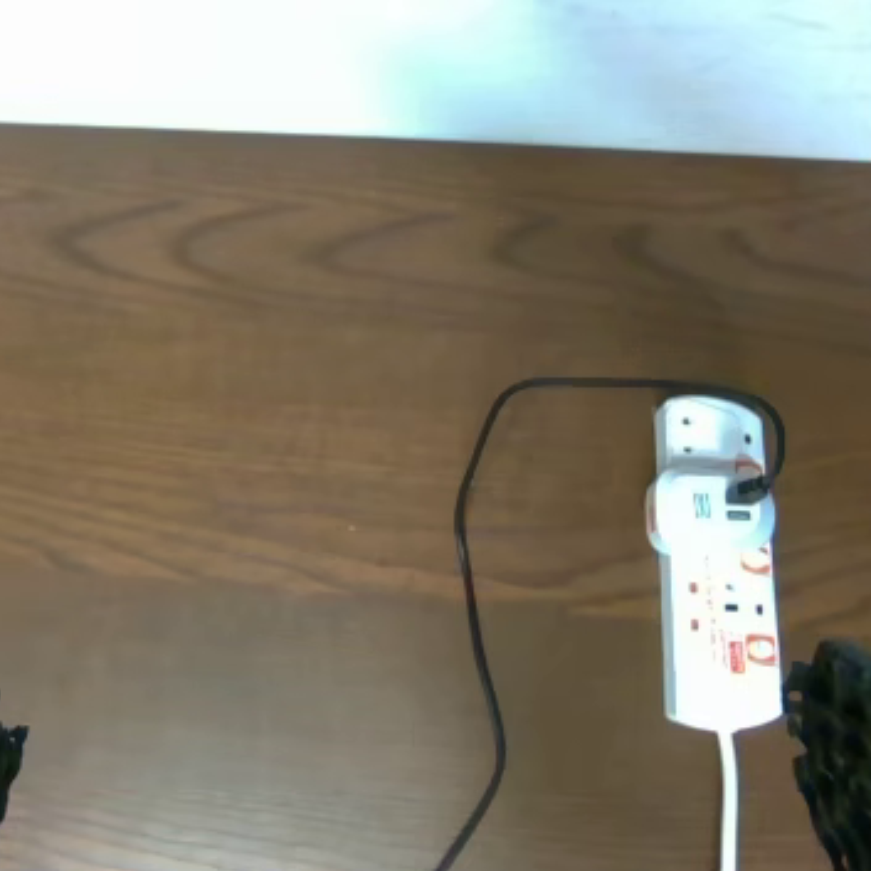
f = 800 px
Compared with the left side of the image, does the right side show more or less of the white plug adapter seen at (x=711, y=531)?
more
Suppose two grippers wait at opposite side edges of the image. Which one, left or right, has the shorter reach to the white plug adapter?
right
